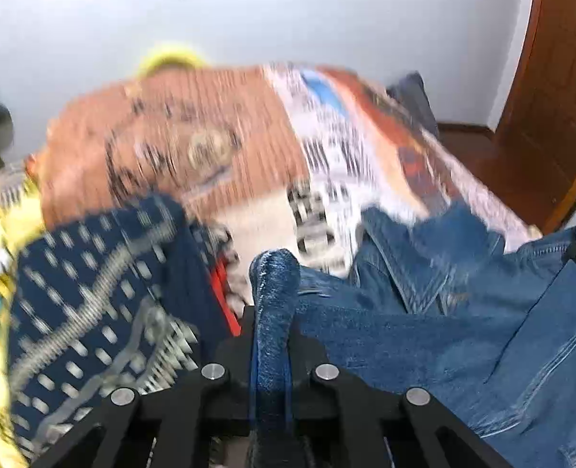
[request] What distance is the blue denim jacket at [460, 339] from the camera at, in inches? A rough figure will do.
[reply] 9 inches
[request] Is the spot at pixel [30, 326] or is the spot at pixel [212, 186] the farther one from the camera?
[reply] the spot at pixel [212, 186]
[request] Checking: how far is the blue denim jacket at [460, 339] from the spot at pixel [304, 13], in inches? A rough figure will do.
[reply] 51 inches
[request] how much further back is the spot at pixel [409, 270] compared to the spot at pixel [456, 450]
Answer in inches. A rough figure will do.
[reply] 8 inches
